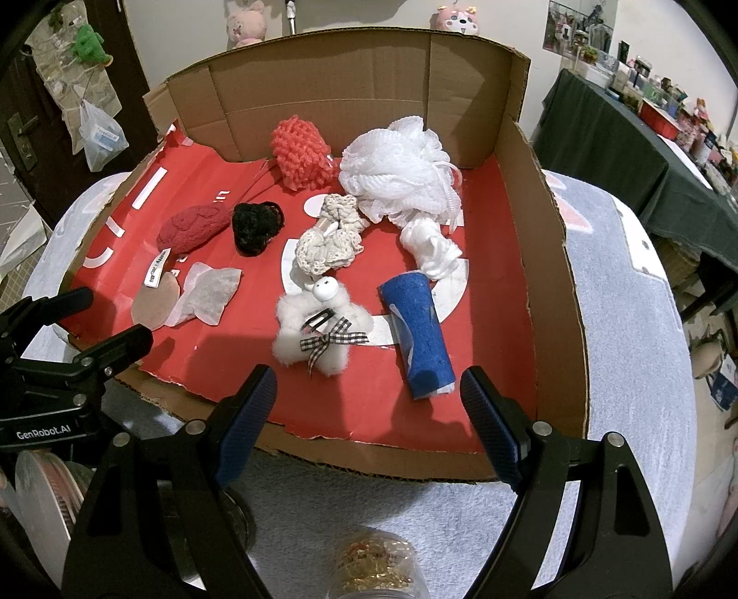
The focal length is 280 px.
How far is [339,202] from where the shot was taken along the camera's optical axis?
0.20 metres

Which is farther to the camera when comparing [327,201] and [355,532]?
[327,201]

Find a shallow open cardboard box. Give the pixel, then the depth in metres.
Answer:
(548,286), 0.124 metres

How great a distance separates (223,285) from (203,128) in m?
0.22

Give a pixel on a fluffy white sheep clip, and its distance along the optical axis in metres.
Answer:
(318, 332), 0.161 metres

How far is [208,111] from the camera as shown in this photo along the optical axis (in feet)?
0.75

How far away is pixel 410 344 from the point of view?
15.5cm

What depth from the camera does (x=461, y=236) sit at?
0.21 m

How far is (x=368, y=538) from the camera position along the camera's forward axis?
11.2cm

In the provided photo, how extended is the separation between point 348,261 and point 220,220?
0.431ft

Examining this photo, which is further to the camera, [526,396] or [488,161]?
[488,161]

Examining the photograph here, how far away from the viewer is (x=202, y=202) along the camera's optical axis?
10.08 inches

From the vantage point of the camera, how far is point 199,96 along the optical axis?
0.692ft

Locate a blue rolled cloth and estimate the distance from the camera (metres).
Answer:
(419, 332), 0.155 metres

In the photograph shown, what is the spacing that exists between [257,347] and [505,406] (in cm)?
14.6

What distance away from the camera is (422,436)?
13.7 cm

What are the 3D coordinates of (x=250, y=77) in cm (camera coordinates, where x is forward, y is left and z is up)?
(19.7, 11.2, 20.8)

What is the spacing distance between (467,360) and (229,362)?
14.8 centimetres

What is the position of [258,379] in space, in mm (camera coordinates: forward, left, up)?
(93, 38, -30)

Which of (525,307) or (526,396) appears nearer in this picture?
(526,396)
